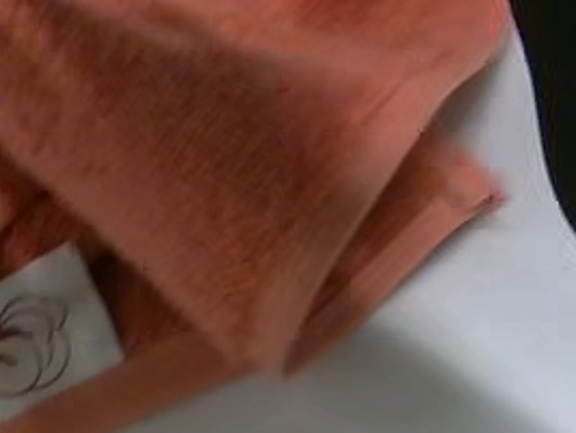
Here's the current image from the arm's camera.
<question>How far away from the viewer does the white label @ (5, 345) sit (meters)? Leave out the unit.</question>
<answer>0.199</answer>
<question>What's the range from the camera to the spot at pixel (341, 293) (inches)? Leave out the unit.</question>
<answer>7.9</answer>
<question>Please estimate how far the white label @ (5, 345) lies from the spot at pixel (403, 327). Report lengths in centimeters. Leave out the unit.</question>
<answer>9.3</answer>
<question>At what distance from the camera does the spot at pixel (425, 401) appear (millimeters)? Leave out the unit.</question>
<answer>184</answer>
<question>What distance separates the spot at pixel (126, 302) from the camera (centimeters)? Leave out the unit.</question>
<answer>20.8</answer>
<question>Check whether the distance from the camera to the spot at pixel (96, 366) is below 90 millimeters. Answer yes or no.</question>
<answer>No</answer>
